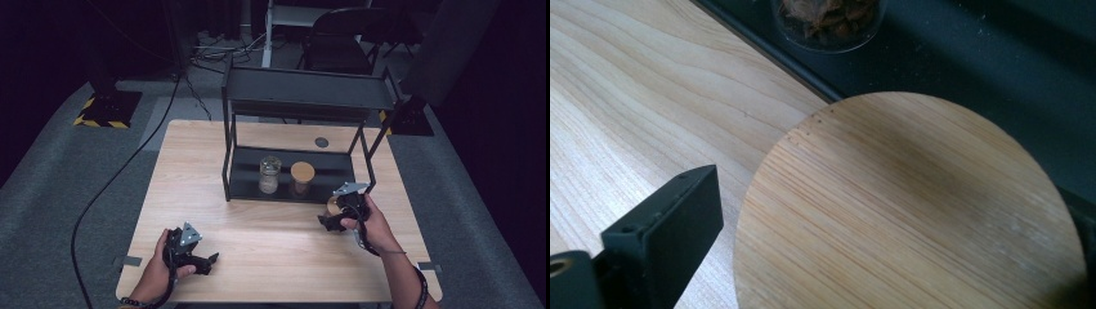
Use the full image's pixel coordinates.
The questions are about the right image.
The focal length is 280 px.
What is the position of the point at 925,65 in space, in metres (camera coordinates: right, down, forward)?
(0.057, -0.050, 0.155)

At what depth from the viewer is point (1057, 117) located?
0.470 ft

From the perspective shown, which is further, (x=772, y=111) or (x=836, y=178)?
(x=772, y=111)

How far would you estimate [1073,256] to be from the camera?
5.4cm

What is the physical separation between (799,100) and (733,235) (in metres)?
0.08

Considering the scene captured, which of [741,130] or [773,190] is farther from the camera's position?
[741,130]

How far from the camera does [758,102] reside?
0.16 meters

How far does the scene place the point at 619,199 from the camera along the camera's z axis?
0.14 m

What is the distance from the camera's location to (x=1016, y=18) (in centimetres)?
16.8

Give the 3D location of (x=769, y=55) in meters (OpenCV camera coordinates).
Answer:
(-0.028, -0.054, 0.150)

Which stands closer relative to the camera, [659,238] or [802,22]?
[659,238]

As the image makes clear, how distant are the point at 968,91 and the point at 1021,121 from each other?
3.0cm

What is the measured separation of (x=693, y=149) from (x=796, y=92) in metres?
0.07

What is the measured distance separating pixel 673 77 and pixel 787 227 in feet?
0.49

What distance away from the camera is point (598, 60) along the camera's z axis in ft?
0.56

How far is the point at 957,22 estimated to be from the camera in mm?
166

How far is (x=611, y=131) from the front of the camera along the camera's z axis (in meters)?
0.15
